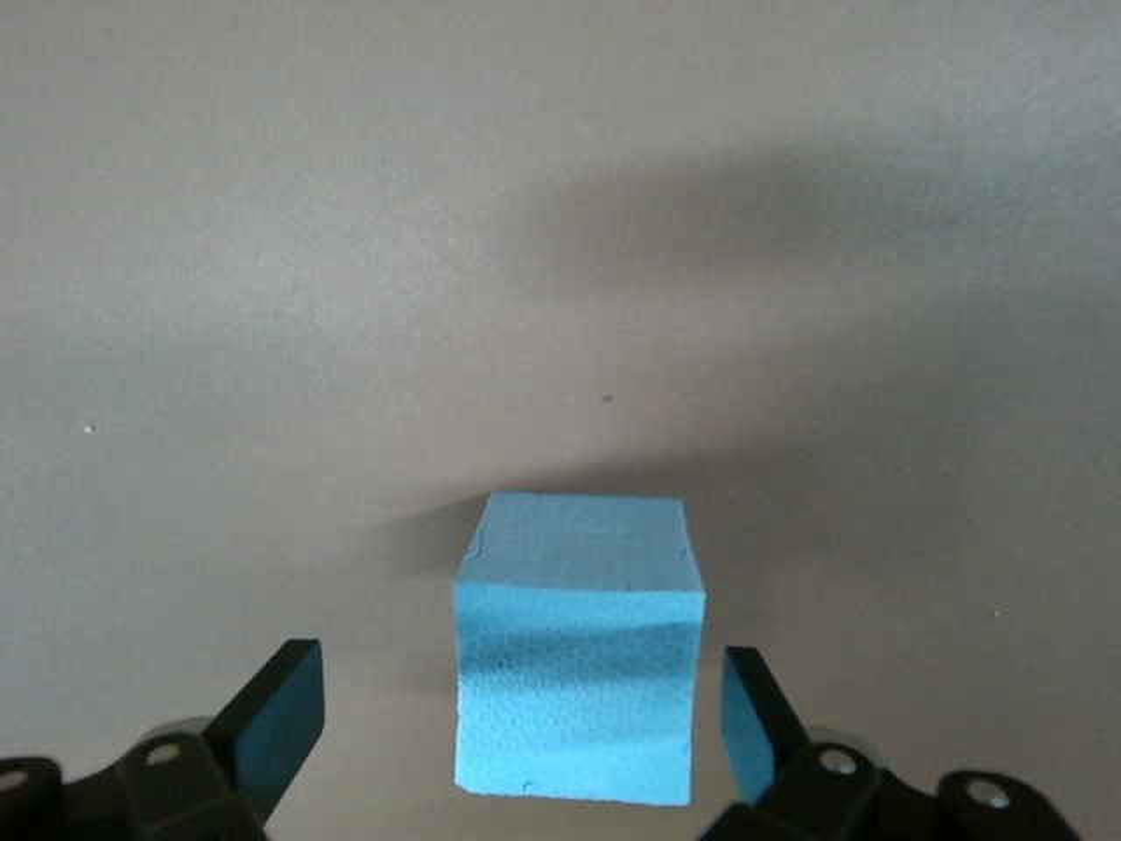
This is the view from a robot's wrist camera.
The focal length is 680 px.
3 centimetres wide hole, the blue block at (578, 587) pass or not
(yes/no) Answer: no
how long is the thing, the blue block at (578, 587)
Spell it out. Answer: eight centimetres
